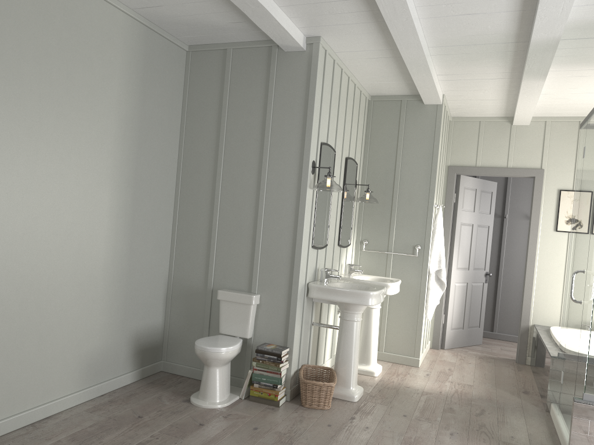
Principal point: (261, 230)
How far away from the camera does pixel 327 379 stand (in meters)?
4.16

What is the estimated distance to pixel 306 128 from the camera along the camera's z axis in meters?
3.89

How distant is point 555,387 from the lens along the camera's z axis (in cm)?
417

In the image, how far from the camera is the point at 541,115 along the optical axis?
18.6 ft

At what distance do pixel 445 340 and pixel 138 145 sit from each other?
434cm

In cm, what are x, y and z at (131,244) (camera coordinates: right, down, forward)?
(-98, 10, 390)

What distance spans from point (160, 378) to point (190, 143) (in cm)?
196

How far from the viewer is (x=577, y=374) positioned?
3325 mm

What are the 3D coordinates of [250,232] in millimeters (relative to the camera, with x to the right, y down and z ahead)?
(-86, 17, 4081)

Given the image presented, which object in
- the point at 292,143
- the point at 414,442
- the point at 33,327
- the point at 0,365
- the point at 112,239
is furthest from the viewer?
the point at 292,143

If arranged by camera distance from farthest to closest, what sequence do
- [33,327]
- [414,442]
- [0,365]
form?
1. [414,442]
2. [33,327]
3. [0,365]

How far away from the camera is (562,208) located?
5617mm

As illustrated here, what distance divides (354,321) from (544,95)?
2944 millimetres

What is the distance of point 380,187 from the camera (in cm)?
542

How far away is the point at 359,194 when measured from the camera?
216 inches

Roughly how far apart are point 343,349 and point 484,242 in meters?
3.32

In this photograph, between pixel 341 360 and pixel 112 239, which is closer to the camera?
pixel 112 239

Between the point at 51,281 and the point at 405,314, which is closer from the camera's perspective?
the point at 51,281

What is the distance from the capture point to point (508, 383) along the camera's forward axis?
16.1ft

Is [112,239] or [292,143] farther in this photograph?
[292,143]

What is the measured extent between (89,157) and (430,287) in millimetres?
3630

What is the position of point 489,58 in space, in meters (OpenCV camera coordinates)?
(1.79, -1.35, 4.02)

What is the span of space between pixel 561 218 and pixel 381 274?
212 centimetres
